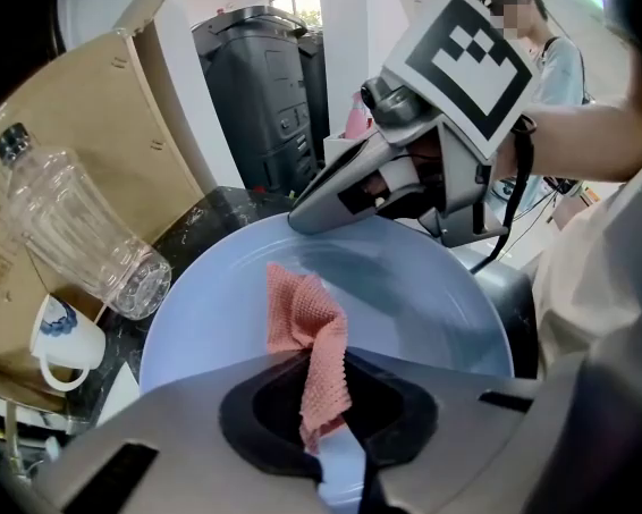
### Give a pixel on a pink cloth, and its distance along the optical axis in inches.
<305, 314>, 4.2 inches

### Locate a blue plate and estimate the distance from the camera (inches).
<423, 305>, 4.9 inches

